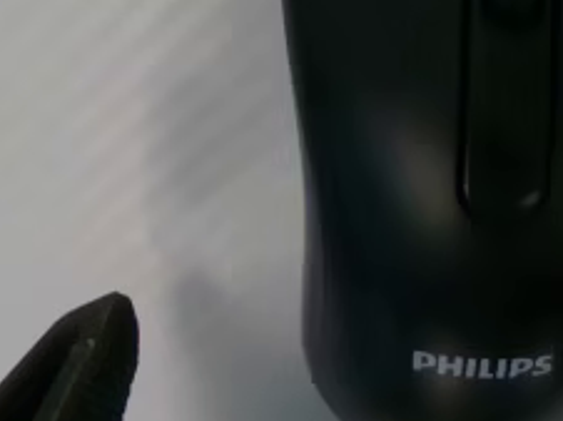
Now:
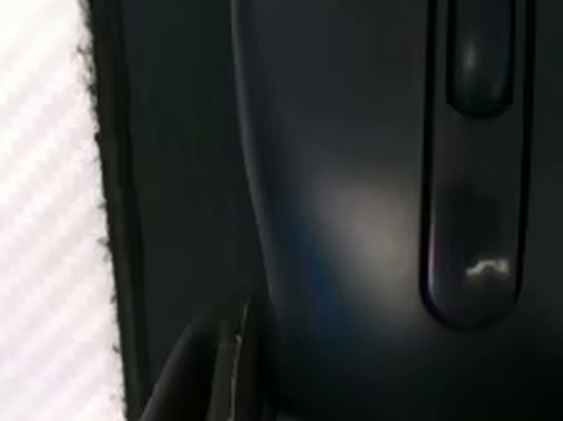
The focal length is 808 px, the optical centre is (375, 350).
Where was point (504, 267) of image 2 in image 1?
moved
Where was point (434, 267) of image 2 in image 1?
moved
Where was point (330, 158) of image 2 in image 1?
moved
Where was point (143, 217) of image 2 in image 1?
out of view
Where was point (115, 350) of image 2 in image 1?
out of view
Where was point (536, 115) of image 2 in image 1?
moved
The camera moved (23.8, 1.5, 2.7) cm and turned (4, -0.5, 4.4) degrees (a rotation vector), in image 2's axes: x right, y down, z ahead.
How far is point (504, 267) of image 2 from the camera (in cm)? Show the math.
Match in image 1: it moved, so can't triangulate
Estimated depth ≈ 9.4 cm
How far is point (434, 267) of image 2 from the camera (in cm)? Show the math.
Match in image 1: it moved, so can't triangulate
Estimated depth ≈ 9.4 cm
